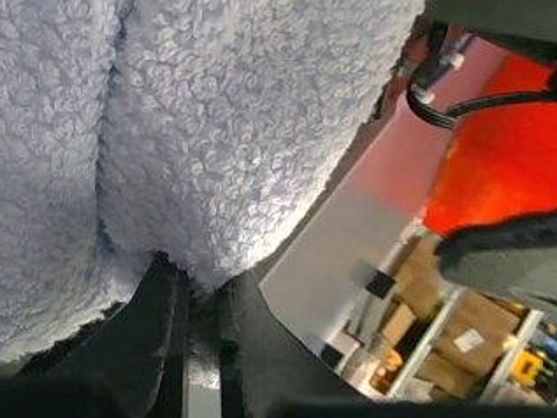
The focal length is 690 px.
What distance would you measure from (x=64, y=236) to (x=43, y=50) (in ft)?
0.121

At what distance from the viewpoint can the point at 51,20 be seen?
10.2 centimetres

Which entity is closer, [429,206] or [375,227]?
[375,227]

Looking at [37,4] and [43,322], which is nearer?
[37,4]

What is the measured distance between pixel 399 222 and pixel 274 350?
677 mm

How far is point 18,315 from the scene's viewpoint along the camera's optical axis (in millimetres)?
125

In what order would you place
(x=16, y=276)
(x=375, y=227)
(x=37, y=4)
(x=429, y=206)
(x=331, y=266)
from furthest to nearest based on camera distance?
(x=429, y=206) → (x=375, y=227) → (x=331, y=266) → (x=16, y=276) → (x=37, y=4)

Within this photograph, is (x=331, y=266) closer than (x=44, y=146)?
No

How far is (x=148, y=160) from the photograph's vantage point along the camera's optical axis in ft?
0.389

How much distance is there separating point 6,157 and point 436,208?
736mm

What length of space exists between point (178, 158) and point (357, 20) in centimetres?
3.9

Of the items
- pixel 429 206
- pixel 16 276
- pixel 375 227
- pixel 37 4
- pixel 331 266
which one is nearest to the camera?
pixel 37 4

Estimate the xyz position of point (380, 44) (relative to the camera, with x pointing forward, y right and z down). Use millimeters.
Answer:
(120, 18, -29)

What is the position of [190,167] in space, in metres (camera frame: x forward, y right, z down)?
(0.117, -0.015, -0.007)

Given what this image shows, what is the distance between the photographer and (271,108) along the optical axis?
11.8 centimetres

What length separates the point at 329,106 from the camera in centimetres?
12.3

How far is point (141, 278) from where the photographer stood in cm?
11.6

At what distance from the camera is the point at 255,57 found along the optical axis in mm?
113

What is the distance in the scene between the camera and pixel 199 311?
129mm

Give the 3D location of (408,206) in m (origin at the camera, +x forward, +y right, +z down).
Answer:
(0.739, 0.135, -0.004)

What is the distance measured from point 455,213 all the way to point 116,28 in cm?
69.5

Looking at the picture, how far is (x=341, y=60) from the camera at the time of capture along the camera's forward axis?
0.393ft

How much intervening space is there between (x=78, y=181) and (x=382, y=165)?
400 mm
